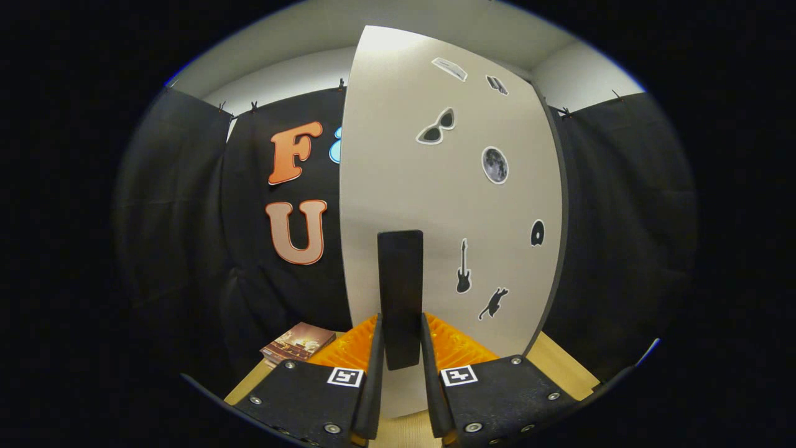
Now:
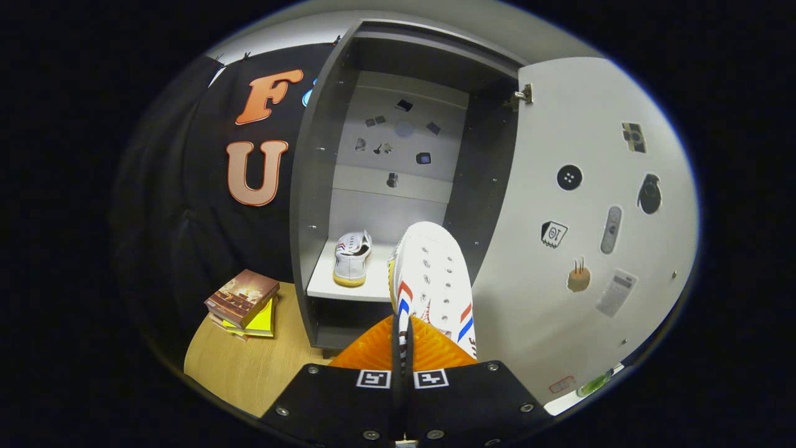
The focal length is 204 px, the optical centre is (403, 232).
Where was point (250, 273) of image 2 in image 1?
[305, 325]
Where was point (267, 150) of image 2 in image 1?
[307, 210]
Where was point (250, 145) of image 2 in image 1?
[288, 206]
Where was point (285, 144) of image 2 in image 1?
[323, 203]
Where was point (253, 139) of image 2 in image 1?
[290, 199]
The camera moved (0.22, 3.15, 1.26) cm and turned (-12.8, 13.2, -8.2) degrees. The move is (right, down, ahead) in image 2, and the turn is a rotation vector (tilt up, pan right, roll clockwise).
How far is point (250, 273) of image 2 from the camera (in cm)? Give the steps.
In image 1: (305, 325)
Lens distortion: too large to triangulate
Depth by eye ≈ 54.3 cm
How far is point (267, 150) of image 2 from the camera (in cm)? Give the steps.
In image 1: (307, 210)
Lens distortion: too large to triangulate
Depth by eye ≈ 53.7 cm
